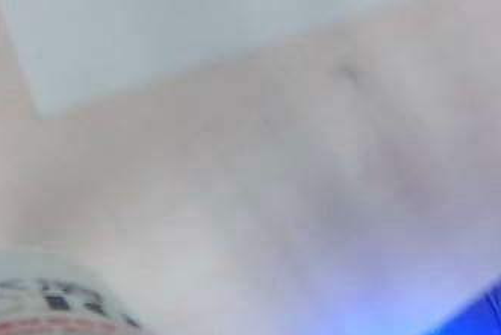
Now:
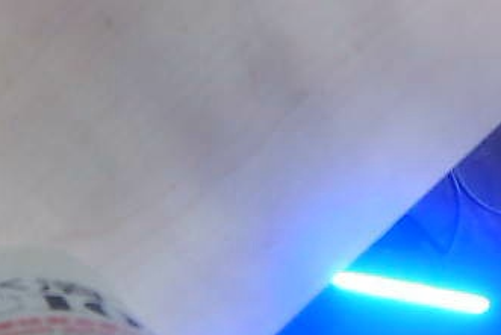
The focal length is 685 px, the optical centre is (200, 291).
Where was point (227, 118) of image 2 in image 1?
[346, 201]
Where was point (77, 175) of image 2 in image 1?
[230, 228]
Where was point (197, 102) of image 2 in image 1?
[325, 185]
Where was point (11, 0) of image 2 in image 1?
[202, 99]
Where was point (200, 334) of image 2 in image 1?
out of view
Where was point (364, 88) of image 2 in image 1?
[453, 191]
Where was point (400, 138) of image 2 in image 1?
[480, 233]
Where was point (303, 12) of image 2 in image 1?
[411, 130]
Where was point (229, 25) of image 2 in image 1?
[355, 132]
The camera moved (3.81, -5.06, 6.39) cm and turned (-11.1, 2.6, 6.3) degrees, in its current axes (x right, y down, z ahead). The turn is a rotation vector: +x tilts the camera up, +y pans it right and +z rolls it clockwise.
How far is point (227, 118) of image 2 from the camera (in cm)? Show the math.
In image 1: (346, 201)
Lens distortion: small
Without the rotation = (346, 201) rotated by (11.1, -2.6, -6.3) degrees = (301, 48)
Shift in x = 301 - 227 = 74 px
Pixels from centre = 301 - 200 = 101 px
Depth = (focal length * move right - pixels from centre * move ahead) / shift = (685 * 3.81 - 101 * 6.39) / 74 = (2609.85 - 645.39) / 74 = 1964.46 / 74 = 26.5 cm
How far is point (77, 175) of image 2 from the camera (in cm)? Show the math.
In image 1: (230, 228)
Lens distortion: small
Without the rotation = (230, 228) rotated by (11.1, -2.6, -6.3) degrees = (185, 89)
Shift in x = 185 - 77 = 108 px
Pixels from centre = 185 - 200 = -15 px
Depth = (focal length * move right - pixels from centre * move ahead) / shift = (685 * 3.81 - (-15) * 6.39) / 108 = (2609.85 - (-95.85)) / 108 = 2705.7 / 108 = 25.1 cm
